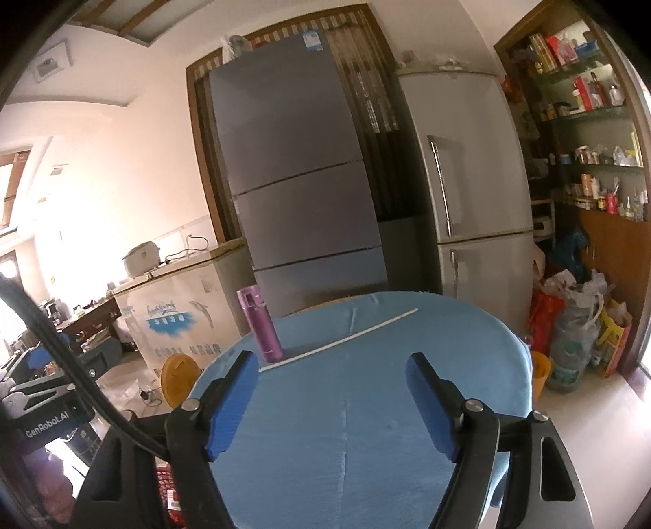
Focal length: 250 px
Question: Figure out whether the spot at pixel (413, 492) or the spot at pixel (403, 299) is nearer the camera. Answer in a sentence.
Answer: When the spot at pixel (403, 299) and the spot at pixel (413, 492) are compared by distance to the camera, the closer is the spot at pixel (413, 492).

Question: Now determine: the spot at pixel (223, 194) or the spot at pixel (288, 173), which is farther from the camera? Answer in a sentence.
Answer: When the spot at pixel (223, 194) and the spot at pixel (288, 173) are compared by camera distance, the farther is the spot at pixel (223, 194).

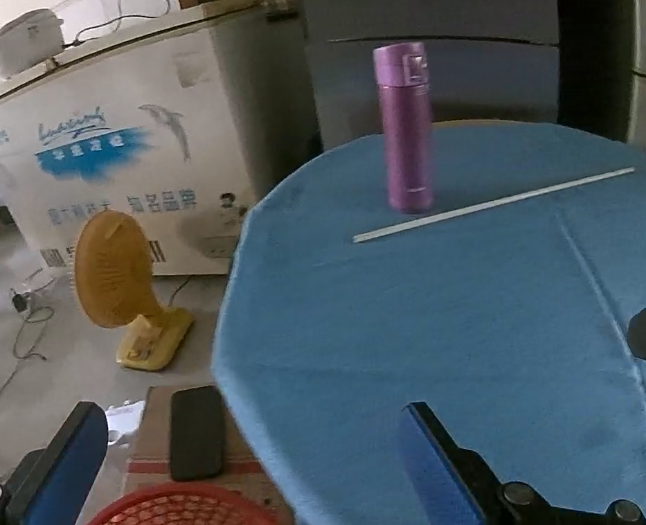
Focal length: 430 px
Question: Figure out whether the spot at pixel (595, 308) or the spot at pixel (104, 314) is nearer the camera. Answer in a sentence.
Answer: When the spot at pixel (104, 314) and the spot at pixel (595, 308) are compared by distance to the camera, the closer is the spot at pixel (595, 308).

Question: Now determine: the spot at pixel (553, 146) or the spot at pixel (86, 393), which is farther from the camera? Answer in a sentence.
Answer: When the spot at pixel (553, 146) and the spot at pixel (86, 393) are compared by camera distance, the farther is the spot at pixel (86, 393).

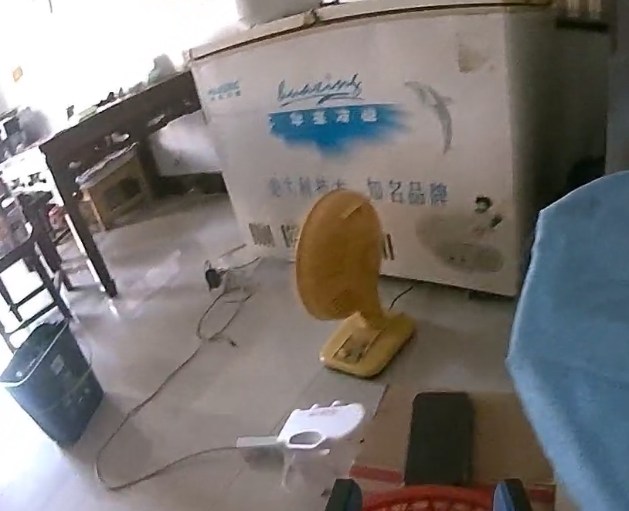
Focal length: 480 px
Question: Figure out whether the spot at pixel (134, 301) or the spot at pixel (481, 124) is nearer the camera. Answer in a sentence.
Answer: When the spot at pixel (481, 124) and the spot at pixel (134, 301) are compared by distance to the camera, the closer is the spot at pixel (481, 124).

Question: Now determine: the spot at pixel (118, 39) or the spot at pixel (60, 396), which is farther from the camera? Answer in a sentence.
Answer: When the spot at pixel (118, 39) and the spot at pixel (60, 396) are compared by camera distance, the farther is the spot at pixel (118, 39).

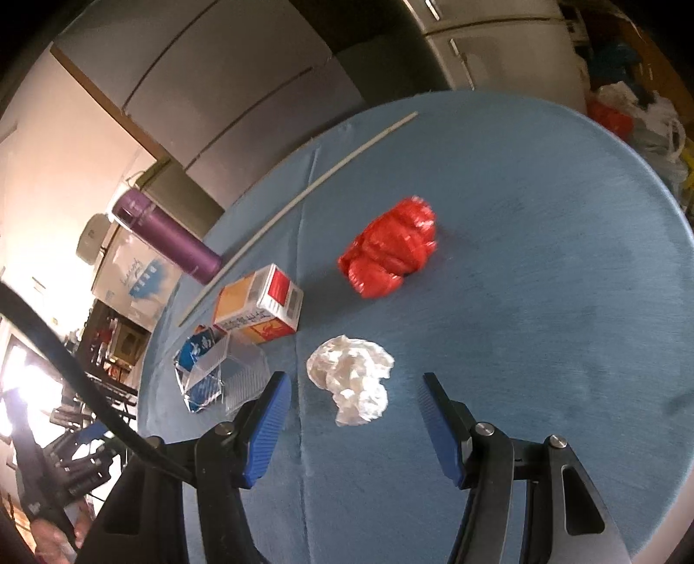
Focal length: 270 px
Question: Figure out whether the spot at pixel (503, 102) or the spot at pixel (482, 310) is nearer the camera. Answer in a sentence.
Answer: When the spot at pixel (482, 310) and the spot at pixel (503, 102) are compared by distance to the camera, the closer is the spot at pixel (482, 310).

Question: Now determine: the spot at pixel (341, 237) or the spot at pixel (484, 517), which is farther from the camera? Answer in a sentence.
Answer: When the spot at pixel (341, 237) and the spot at pixel (484, 517) are compared by camera distance, the farther is the spot at pixel (341, 237).

